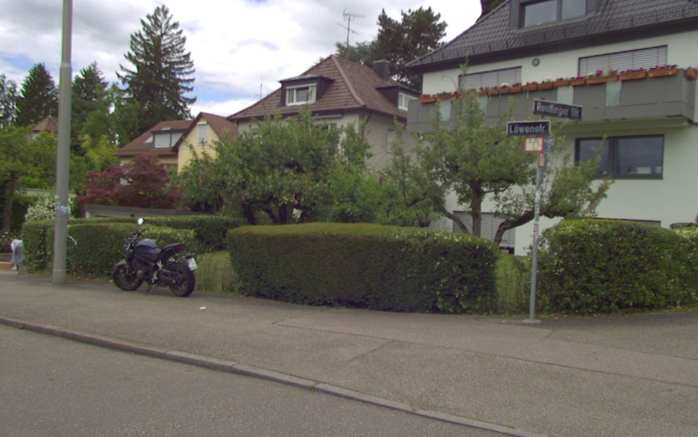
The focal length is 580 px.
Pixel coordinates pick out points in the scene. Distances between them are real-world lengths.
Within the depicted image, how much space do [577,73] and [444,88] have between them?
5.51 meters

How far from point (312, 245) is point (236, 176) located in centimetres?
333

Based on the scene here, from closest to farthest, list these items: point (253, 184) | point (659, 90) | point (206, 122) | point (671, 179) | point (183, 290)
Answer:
point (183, 290) → point (253, 184) → point (659, 90) → point (671, 179) → point (206, 122)

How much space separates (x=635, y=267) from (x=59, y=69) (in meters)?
11.2

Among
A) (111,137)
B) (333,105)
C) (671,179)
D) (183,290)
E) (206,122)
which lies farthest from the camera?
(111,137)

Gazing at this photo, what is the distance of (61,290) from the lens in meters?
11.2

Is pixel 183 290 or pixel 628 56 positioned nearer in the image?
pixel 183 290

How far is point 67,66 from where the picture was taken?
39.2 ft

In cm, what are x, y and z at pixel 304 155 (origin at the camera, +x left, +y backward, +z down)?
(107, -1361, -145)

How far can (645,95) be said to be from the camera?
17.9 metres

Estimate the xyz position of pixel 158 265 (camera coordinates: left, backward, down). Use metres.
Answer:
(3.40, -10.19, 0.81)

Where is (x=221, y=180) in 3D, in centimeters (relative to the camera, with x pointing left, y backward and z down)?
(272, -1213, -78)

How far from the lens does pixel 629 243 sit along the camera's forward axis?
8305 mm

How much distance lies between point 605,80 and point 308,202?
1130cm

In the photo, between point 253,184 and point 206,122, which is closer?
point 253,184

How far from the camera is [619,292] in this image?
326 inches

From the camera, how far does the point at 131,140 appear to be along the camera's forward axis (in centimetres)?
7295

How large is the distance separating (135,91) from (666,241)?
3108 inches

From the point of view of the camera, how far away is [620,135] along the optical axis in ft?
65.0

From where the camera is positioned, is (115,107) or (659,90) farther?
(115,107)

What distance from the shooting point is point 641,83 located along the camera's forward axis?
18021mm

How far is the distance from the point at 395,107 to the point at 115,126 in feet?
140

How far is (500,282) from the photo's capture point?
340 inches
